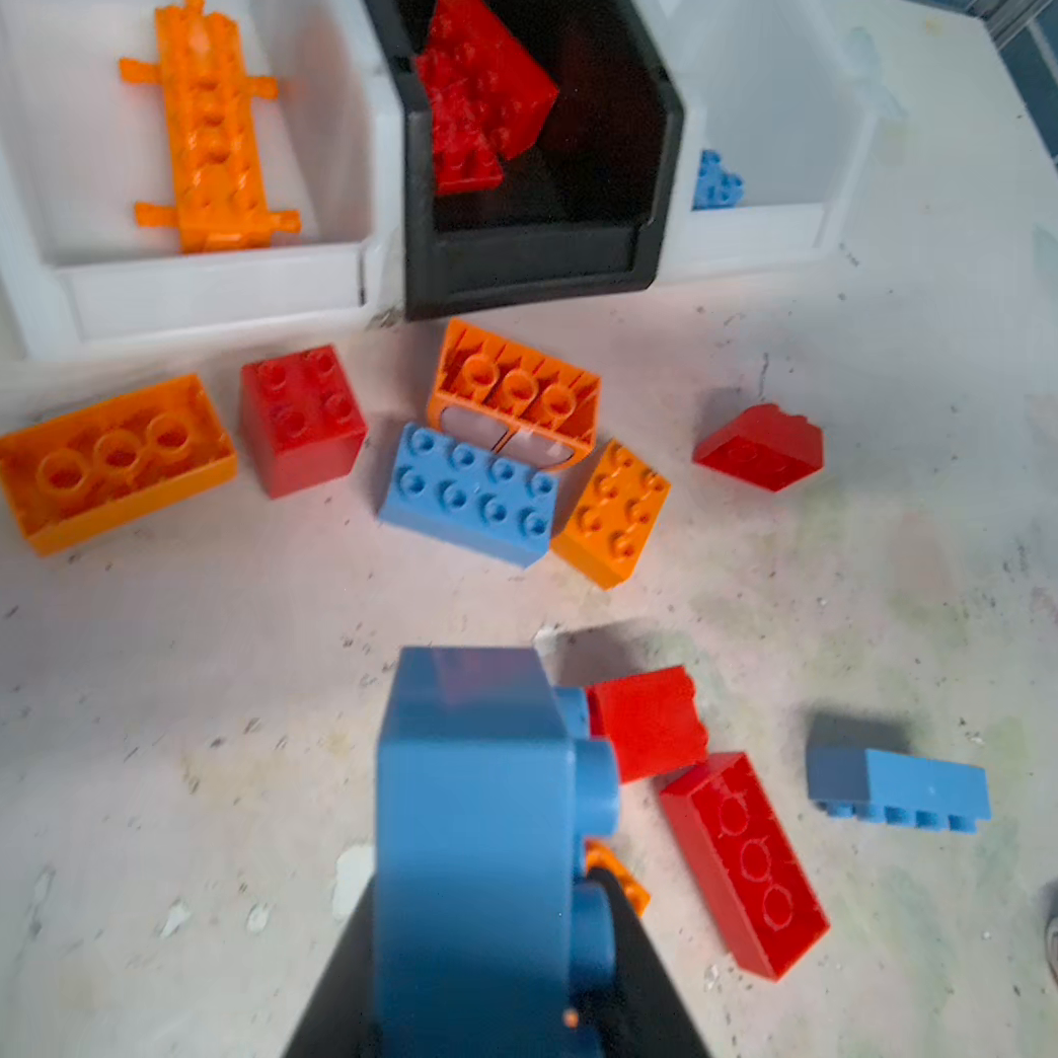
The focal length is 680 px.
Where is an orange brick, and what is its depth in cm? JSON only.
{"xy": [138, 452], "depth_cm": 21.8}
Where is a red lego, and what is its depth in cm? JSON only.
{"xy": [732, 840], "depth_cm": 24.7}
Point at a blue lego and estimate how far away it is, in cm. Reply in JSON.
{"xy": [462, 494], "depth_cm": 24.9}
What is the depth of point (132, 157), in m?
0.26
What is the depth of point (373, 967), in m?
0.07
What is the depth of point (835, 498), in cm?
34.6
